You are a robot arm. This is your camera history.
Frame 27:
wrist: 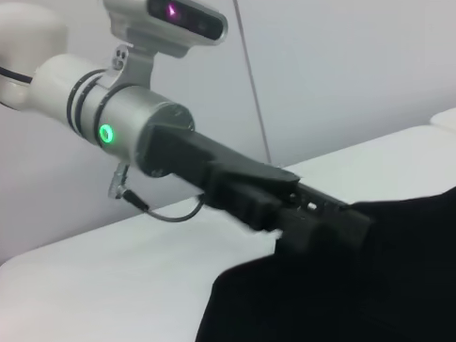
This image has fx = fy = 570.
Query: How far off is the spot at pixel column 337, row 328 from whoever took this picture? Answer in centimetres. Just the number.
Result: 43.3
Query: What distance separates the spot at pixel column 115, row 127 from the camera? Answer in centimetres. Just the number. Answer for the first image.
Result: 43.9
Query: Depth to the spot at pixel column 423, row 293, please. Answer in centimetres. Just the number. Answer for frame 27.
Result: 44.7
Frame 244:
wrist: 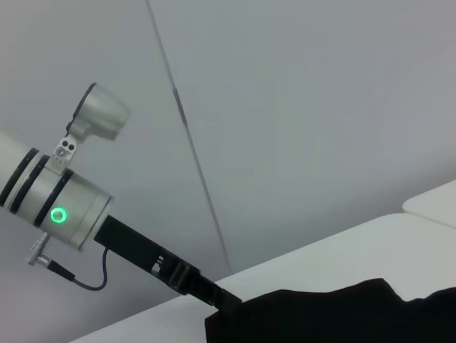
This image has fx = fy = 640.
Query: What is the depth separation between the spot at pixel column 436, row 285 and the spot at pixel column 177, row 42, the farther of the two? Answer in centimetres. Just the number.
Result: 15.2
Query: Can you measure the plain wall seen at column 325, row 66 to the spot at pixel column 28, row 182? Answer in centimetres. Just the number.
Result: 45.1
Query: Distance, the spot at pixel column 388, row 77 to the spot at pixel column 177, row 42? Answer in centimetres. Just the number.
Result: 27.7
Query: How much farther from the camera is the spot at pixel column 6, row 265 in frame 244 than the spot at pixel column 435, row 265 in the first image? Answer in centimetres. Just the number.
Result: 25.5
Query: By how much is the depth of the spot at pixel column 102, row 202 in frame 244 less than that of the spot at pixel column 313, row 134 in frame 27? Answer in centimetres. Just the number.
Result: 34.0
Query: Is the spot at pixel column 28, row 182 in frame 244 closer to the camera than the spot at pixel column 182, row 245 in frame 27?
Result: Yes.
